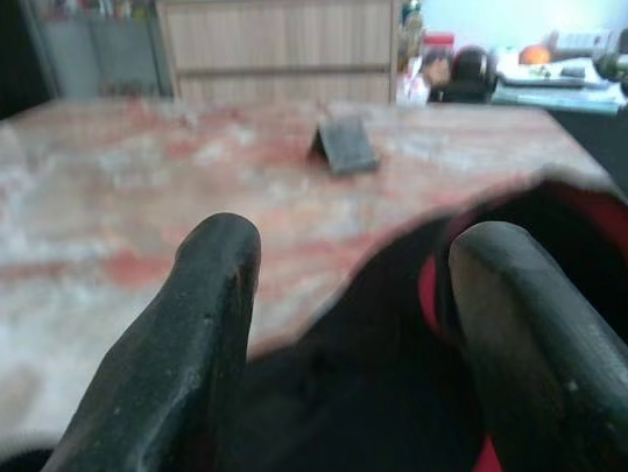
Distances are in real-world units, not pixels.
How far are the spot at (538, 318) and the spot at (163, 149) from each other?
Roughly 0.588 m in a straight line.

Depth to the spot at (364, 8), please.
Estimated at 1.020 m.

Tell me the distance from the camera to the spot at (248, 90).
Approximately 1.149 m.

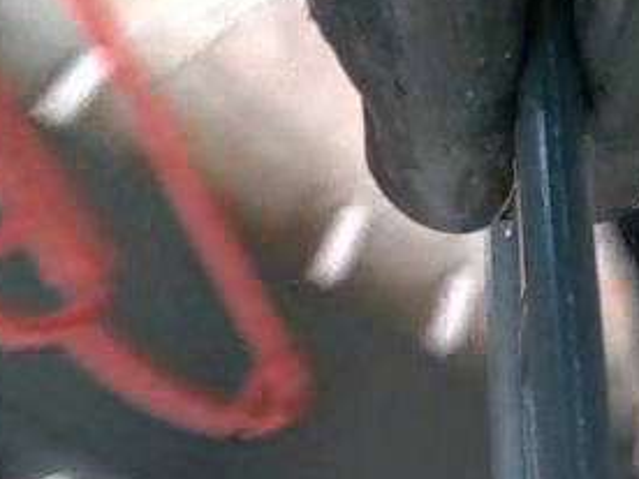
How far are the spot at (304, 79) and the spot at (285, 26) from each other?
Roughly 0.072 m in a straight line.

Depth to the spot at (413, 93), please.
Estimated at 0.071 m.

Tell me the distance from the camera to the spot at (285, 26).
Approximately 1.069 m.

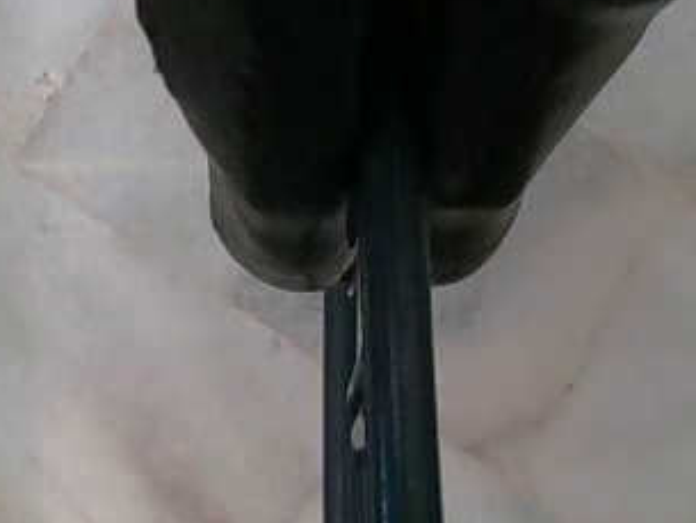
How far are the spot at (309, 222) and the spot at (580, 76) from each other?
Roughly 0.024 m in a straight line.

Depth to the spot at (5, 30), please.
Estimated at 0.649 m.

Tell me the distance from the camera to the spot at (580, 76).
Approximately 0.068 m.

